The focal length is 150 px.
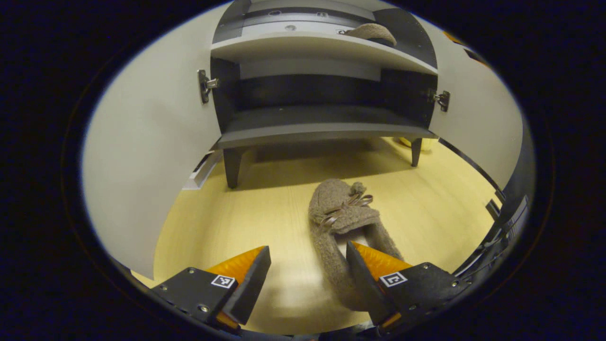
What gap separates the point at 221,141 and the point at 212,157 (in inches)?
7.59

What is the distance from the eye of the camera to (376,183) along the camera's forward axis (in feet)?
0.992

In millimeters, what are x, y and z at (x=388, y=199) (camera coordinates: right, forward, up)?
(171, 261, -59)

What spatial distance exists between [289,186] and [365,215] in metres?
0.187

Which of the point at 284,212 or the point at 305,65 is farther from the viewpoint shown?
the point at 305,65

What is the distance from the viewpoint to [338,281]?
0.376ft

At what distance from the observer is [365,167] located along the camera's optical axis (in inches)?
13.87

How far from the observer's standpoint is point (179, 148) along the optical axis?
5.10 inches

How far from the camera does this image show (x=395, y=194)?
269 millimetres

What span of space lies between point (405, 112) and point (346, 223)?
1.343ft

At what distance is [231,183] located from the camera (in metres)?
0.301

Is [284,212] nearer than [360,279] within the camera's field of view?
No

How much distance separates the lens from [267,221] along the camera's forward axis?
23.7cm

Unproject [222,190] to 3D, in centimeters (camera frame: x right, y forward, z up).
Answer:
(-17.8, 30.4, -4.4)

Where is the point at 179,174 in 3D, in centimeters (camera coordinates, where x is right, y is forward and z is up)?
(-14.0, 13.1, -0.2)

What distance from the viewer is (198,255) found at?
172 millimetres

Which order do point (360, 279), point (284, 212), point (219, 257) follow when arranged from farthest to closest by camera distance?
point (284, 212)
point (219, 257)
point (360, 279)

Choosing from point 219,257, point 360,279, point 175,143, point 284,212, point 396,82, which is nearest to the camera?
point 360,279

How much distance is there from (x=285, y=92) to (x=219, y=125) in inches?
10.69

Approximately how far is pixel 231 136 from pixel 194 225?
0.206 metres

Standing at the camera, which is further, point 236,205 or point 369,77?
point 369,77

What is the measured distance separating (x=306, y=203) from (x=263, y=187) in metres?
0.100

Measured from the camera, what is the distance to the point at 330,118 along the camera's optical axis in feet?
0.957
